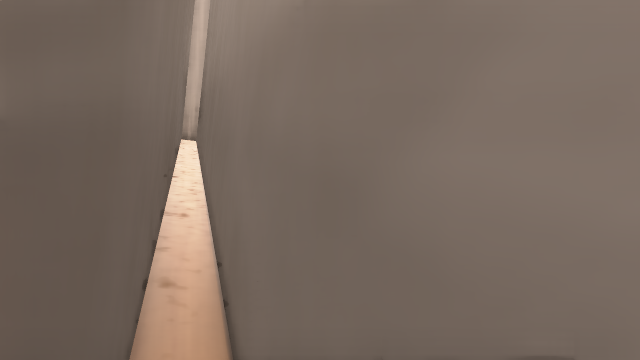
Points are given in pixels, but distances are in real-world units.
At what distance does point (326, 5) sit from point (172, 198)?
101.9 centimetres

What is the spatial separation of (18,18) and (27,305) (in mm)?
66

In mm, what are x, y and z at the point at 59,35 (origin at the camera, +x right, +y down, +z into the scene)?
(-65, -36, 110)

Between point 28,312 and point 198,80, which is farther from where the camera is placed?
point 198,80

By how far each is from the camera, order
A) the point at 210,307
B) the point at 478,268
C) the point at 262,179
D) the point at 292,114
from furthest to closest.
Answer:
the point at 210,307
the point at 262,179
the point at 292,114
the point at 478,268

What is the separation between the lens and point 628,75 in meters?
0.07

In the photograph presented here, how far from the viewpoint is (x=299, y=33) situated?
0.31 m

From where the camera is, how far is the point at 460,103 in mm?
116

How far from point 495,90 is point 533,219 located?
3.2 cm

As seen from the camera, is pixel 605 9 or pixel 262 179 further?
pixel 262 179

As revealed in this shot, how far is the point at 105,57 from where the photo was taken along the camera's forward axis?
170mm

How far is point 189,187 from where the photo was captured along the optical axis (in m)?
1.36

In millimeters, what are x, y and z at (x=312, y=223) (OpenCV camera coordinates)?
(-4, 23, 233)

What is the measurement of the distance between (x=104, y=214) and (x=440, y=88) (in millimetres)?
160

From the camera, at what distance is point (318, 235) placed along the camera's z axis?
0.22 m

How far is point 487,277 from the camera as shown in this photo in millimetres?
100

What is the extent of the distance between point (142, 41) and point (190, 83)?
2.94 m

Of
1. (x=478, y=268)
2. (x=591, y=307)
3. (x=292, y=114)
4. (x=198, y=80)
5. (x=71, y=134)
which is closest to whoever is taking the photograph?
(x=591, y=307)

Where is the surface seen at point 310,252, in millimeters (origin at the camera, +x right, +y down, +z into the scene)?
(-5, 38, 232)

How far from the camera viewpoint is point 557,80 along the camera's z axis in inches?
3.39

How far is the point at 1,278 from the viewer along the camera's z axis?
0.290 feet

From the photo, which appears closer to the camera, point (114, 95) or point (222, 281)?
point (114, 95)

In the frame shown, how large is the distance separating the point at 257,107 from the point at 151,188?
16.0 cm
